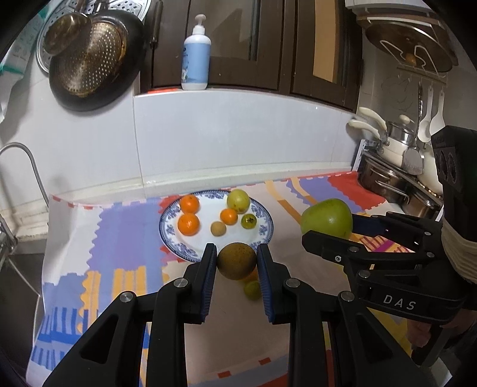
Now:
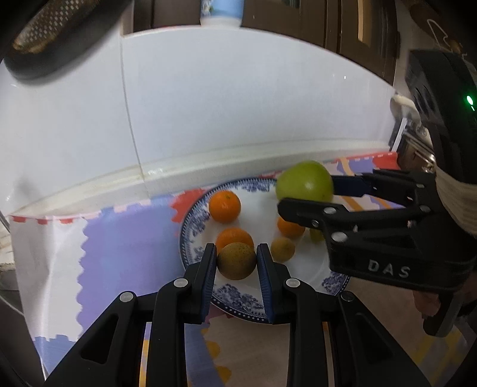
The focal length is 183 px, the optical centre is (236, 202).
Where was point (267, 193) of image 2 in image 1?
[221, 200]
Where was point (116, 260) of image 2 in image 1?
[120, 231]
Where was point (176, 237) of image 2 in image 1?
[158, 221]
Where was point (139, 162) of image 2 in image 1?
[141, 175]
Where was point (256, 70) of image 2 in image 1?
[214, 118]
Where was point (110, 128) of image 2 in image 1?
[125, 152]
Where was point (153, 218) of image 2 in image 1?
[146, 210]
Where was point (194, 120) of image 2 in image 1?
[175, 151]
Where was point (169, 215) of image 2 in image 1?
[156, 209]
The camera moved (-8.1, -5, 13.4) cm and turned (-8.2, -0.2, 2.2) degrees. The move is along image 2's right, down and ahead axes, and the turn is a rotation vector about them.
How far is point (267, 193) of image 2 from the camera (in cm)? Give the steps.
Match in image 1: (221, 200)
Lens distortion: small
Corrected for the turn = (221, 200) rotated by (8.2, 0.2, -2.2) degrees = (221, 174)
Shift in x = 221 − 267 = -46 px
Pixels from centre = 221 − 236 = -15 px
Depth = (focal length × move right − pixels from centre × move ahead) ÷ shift = (183 × (-8.1) − (-15) × 13.4) ÷ (-46) = (-1482.3 − (-201)) ÷ (-46) = -1281.3 ÷ (-46) = 27.9 cm
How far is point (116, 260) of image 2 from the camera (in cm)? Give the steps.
Match in image 1: (120, 231)
Lens distortion: too large to triangulate
Depth ≈ 18.5 cm
